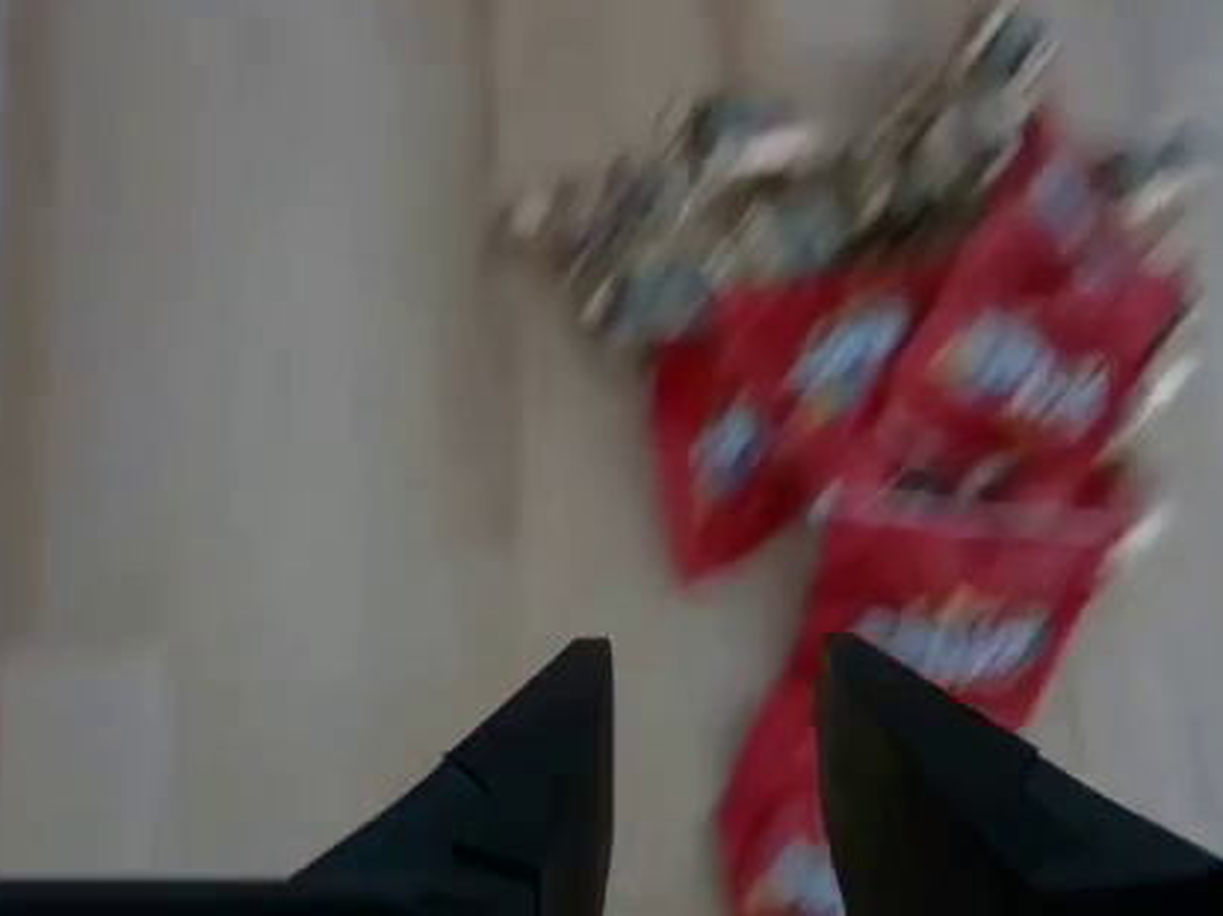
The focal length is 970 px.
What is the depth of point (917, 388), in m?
0.240
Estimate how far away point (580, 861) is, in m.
0.077
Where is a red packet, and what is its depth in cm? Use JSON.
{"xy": [728, 497], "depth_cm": 26.1}
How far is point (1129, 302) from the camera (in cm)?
25.8
